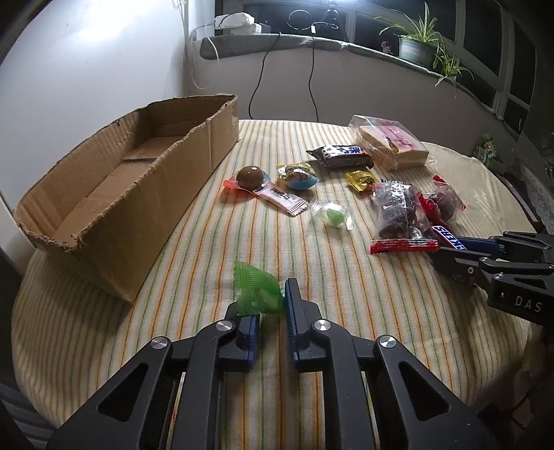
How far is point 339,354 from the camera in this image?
6.0 cm

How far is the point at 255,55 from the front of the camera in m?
0.458

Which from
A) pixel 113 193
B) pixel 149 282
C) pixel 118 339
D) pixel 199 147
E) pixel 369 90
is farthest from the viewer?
pixel 369 90

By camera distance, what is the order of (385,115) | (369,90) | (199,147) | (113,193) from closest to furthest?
(199,147), (113,193), (369,90), (385,115)

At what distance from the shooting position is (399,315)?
11.3cm

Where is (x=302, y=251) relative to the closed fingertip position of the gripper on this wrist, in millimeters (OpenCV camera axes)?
(21, -20, 17)

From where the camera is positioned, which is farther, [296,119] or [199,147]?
[296,119]

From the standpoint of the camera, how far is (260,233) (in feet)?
0.516

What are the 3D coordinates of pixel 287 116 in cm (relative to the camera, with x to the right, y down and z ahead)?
(4.4, -35.3, 59.4)

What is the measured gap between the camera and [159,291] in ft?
0.395

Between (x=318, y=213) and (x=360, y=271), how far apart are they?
5.8 cm

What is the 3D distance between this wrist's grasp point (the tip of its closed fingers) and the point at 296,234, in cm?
4.5

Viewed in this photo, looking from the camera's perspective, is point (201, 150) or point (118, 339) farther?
point (201, 150)

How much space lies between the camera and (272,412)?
77mm

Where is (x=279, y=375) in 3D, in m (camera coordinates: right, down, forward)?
(0.003, 0.075, 0.091)

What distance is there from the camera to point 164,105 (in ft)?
0.818

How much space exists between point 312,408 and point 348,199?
0.572 feet

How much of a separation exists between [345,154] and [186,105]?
0.746ft

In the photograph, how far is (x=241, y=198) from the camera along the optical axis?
0.190m

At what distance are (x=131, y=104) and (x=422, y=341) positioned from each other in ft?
1.755

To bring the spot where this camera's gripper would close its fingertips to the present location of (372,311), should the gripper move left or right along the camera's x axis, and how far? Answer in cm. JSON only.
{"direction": "right", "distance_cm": 6.2}

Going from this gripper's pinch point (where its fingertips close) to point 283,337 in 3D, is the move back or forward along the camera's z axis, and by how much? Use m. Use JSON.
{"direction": "back", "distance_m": 0.024}

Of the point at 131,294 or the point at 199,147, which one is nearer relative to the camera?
the point at 131,294

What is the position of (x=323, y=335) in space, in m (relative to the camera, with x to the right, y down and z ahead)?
(0.019, 0.039, 0.071)

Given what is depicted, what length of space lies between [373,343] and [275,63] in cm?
66.0

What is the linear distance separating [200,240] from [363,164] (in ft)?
0.650

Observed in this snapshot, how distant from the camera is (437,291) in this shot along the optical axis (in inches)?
4.79
